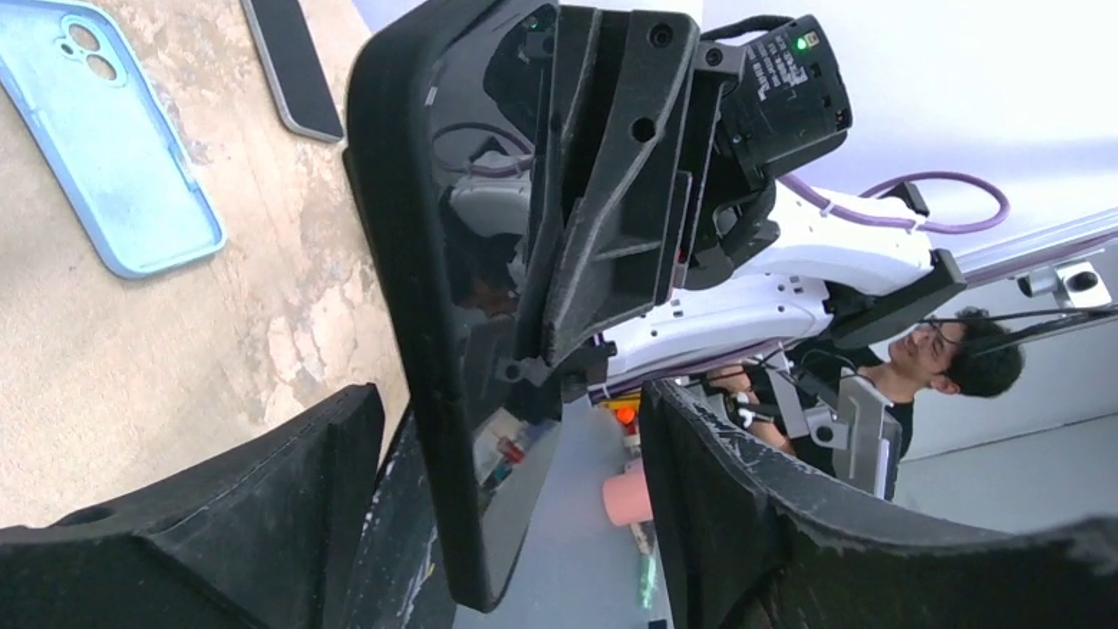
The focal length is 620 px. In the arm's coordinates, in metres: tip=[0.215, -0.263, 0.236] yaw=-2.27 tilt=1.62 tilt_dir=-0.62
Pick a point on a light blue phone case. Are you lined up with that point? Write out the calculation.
Light blue phone case: pixel (102, 127)
Where the gripper would land, going straight down: (512, 394)
Gap right in the image ≈ -0.078 m
Gap up in the image ≈ 0.212 m
Image right, in the arm's axes = (cos(yaw), sin(yaw)) = (cos(-2.27), sin(-2.27)) = (-0.644, -0.765)
Image up, in the arm's axes = (-sin(yaw), cos(yaw)) = (0.765, -0.644)
Move = gap right · image right + gap up · image up = -0.078 · (-0.644, -0.765) + 0.212 · (0.765, -0.644) = (0.212, -0.077) m
Target = tip + move = (0.215, -0.263) + (0.212, -0.077) = (0.427, -0.340) m
Distance to move = √(0.212² + (-0.077)²) = 0.226 m
Lined up (within 0.02 m)? 0.226 ≥ 0.02, so no
